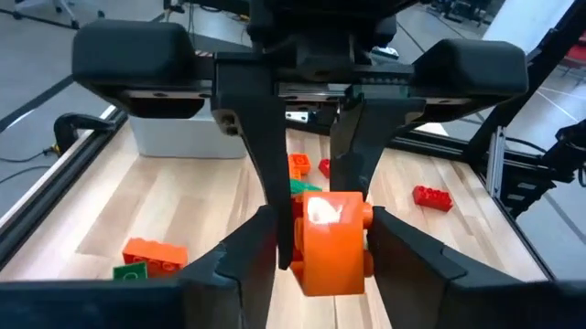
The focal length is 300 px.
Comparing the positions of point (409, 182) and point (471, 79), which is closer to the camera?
point (471, 79)

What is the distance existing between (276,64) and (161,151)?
1.316ft

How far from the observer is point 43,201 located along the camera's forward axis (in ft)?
1.162

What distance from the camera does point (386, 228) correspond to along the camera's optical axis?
0.086 metres

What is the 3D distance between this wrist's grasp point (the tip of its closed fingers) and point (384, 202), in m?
0.437

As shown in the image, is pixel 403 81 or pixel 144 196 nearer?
pixel 403 81

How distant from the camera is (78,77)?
0.104m

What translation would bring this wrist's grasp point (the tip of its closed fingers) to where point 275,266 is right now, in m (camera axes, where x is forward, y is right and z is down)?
(-0.016, -0.017, 0.012)

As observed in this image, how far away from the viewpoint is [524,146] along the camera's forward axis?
0.795 meters

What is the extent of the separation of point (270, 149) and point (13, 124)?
2.112 metres

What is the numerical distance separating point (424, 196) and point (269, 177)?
47.1 cm

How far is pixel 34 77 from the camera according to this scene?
1937mm

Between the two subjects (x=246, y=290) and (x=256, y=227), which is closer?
(x=246, y=290)

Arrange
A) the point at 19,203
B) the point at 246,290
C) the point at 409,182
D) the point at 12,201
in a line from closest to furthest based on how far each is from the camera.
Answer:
the point at 246,290 < the point at 19,203 < the point at 409,182 < the point at 12,201

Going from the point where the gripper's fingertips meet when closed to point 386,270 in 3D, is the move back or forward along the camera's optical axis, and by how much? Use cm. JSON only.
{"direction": "back", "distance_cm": 2.5}

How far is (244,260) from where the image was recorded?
0.217ft

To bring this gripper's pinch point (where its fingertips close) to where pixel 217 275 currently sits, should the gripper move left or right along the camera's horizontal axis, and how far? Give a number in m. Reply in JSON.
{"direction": "left", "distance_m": 0.026}

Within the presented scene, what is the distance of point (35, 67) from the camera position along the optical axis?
202.4 cm

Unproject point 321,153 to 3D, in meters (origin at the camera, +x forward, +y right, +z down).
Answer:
(0.585, 0.052, -0.027)

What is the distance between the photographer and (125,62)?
0.346 ft

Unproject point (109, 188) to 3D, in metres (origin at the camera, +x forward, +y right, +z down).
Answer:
(0.407, -0.257, 0.029)

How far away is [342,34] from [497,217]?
23.31 inches

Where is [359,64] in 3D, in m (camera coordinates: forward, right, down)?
(0.130, 0.028, -0.045)

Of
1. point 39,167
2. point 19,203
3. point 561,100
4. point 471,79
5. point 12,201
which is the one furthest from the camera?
point 561,100

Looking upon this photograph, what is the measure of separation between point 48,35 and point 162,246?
3014 mm

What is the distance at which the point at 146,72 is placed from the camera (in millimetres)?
106

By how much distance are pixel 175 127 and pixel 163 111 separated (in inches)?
12.07
